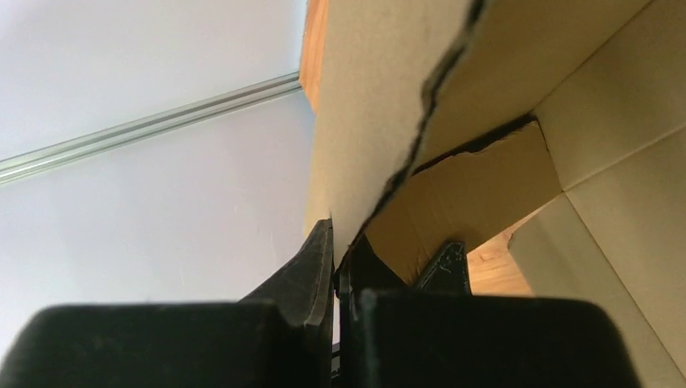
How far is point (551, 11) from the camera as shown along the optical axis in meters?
0.181

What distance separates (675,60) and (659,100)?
22 mm

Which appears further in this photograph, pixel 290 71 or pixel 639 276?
pixel 290 71

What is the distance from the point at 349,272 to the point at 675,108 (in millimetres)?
206

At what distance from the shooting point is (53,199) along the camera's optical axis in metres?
0.747

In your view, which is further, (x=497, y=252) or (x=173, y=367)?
(x=497, y=252)

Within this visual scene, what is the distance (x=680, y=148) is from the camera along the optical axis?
20.8 cm

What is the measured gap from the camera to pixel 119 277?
729mm

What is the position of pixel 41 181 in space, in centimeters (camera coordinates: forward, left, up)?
(75.2, 57.1, 2.4)

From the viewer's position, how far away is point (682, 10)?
185 millimetres

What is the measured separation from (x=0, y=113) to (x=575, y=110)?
0.781 meters

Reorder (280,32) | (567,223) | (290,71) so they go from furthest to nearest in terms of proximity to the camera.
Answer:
1. (290,71)
2. (280,32)
3. (567,223)

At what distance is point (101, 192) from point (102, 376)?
0.857 metres

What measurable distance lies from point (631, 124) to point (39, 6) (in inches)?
24.47

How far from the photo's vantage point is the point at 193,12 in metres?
0.590

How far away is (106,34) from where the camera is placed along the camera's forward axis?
1.845 feet

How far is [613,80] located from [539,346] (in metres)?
0.249

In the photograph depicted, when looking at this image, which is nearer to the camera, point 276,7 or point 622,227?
point 622,227

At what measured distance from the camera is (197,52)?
26.54 inches

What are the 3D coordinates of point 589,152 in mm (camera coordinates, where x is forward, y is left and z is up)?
(259, -157, 26)

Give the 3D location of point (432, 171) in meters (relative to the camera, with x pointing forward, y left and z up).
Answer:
(0.262, -0.058, 0.014)

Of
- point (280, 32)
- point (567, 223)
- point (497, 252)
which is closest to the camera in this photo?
point (567, 223)

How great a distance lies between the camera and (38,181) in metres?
0.752
